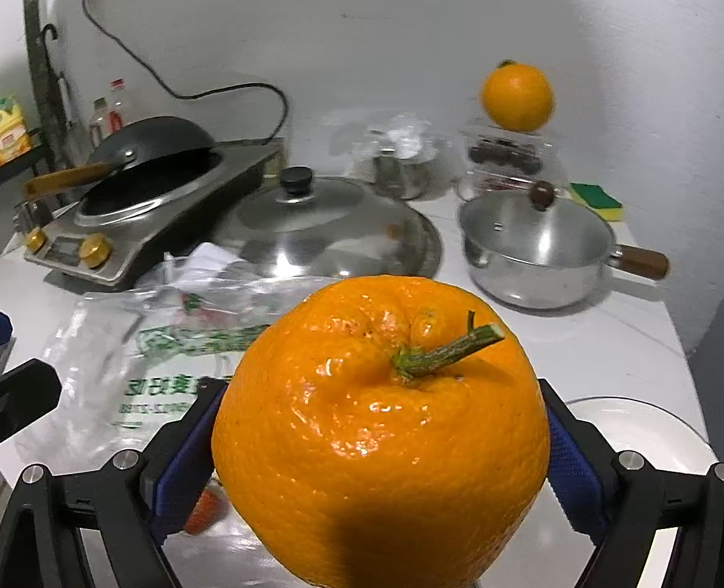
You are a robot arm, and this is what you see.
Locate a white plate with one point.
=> (639, 431)
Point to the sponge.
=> (596, 197)
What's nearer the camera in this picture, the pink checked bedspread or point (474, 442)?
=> Not in this picture
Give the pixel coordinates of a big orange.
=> (383, 437)
